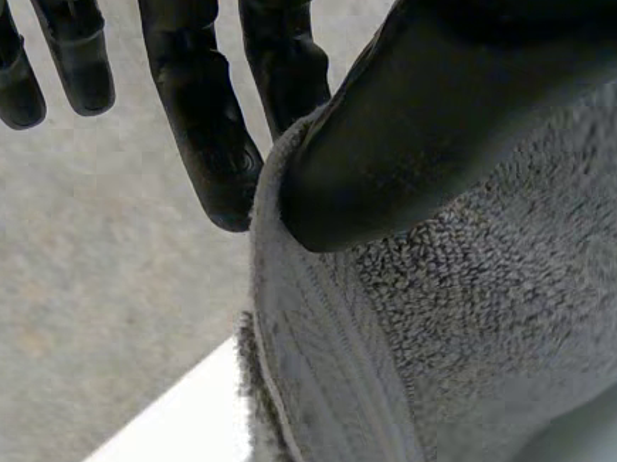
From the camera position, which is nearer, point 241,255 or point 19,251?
point 19,251

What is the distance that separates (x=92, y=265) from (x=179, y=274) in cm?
10.6

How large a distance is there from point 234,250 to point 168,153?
0.149 metres

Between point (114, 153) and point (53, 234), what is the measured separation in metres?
0.121

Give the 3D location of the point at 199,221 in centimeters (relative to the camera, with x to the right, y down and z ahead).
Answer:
(-14.0, -1.2, 70.6)

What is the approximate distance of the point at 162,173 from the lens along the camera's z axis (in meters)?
0.685

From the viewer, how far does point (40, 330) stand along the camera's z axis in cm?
60.6

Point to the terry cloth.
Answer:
(511, 323)

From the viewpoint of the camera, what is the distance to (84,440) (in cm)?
62.1

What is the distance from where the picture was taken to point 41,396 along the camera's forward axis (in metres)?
0.603

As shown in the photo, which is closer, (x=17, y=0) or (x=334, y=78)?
(x=17, y=0)

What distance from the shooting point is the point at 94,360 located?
0.633m

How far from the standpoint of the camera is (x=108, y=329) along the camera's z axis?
64.3cm

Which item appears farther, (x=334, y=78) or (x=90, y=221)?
(x=334, y=78)

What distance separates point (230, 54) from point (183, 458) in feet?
1.653

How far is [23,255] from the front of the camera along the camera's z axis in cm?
60.3

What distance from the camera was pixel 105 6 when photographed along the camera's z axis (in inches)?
26.09

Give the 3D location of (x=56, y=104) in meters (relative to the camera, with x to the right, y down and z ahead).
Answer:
(-0.292, -0.147, 0.629)
